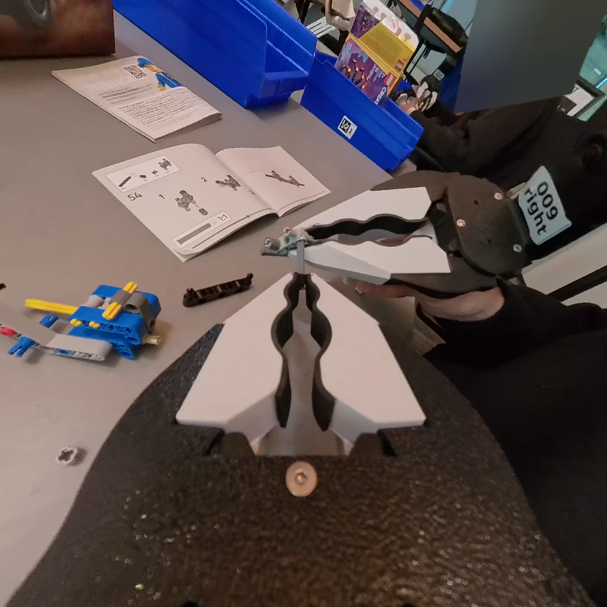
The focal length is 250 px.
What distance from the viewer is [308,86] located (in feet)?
1.948

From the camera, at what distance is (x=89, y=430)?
4.85 inches

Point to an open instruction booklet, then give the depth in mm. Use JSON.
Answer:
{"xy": [210, 197], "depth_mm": 232}

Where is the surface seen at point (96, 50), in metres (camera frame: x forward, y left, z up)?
(0.281, 0.228, 0.279)

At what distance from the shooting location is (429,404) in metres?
0.068

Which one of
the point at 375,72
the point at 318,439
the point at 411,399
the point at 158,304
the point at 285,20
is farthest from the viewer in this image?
the point at 375,72

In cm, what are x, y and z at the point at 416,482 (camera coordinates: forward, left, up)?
(4.9, -2.2, -3.5)

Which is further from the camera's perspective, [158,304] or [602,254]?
[602,254]

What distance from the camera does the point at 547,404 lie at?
0.177 metres

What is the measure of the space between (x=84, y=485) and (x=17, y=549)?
9.0 cm

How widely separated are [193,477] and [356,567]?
3.2 cm

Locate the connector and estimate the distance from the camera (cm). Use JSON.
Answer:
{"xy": [284, 241], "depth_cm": 15.5}

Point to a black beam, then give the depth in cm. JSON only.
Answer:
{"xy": [218, 291], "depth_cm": 19.2}

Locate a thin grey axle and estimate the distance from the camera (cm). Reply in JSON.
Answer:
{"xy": [299, 258], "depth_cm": 15.5}

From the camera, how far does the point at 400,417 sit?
0.065 metres

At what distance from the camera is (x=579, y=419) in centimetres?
16.1

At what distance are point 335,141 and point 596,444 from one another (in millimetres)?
562

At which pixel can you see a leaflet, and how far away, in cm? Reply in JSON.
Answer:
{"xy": [137, 95], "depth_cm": 27.8}

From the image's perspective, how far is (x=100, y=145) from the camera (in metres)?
0.221

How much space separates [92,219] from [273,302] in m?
0.167

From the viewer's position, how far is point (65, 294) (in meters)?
0.149

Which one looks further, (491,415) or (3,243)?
(491,415)
